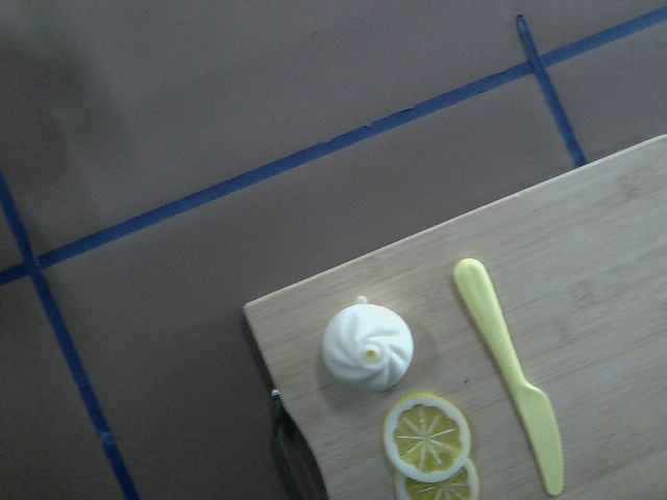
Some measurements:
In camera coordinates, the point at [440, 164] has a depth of 36 cm.
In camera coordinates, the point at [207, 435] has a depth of 35 cm.
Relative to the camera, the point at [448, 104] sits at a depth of 36 cm.
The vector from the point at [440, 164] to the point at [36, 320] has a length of 32 cm.
